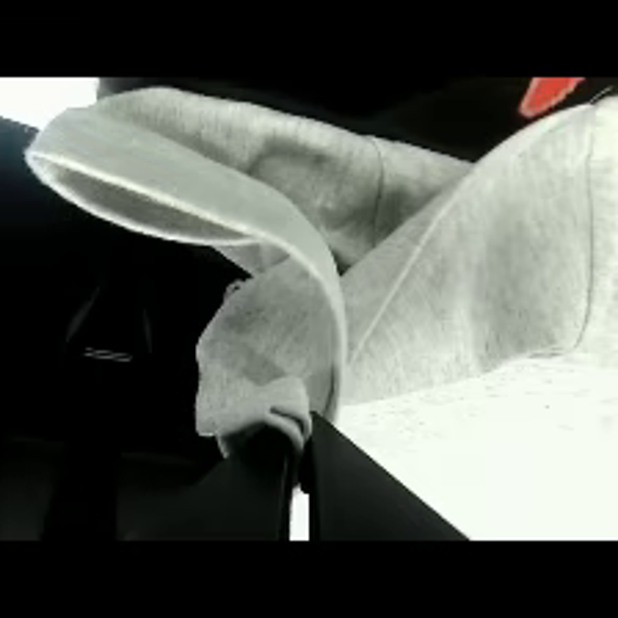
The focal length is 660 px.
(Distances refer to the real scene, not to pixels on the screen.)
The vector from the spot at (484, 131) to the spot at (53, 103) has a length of 6 inches.
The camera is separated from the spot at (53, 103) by 9 inches.
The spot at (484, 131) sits 10 inches from the camera.
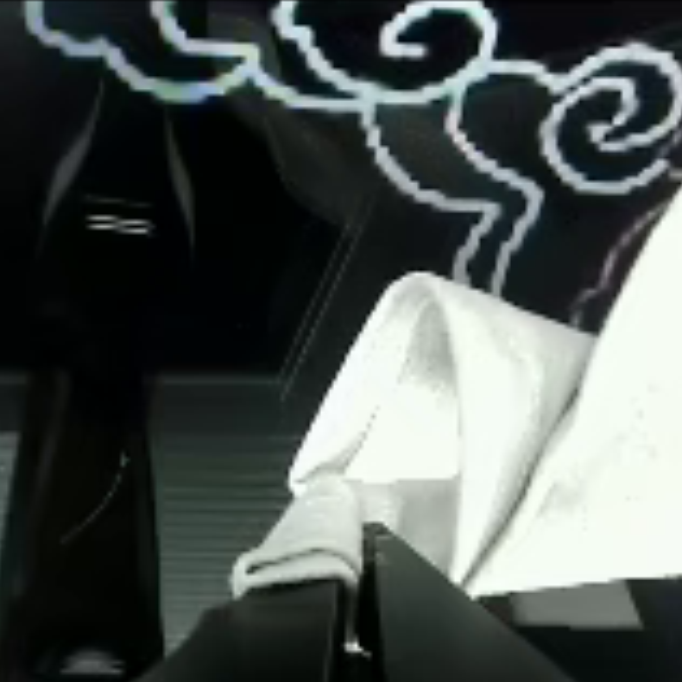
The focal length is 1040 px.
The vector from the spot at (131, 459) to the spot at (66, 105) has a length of 4 inches.
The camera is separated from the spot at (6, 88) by 8 inches.
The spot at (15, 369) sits 10 inches from the camera.
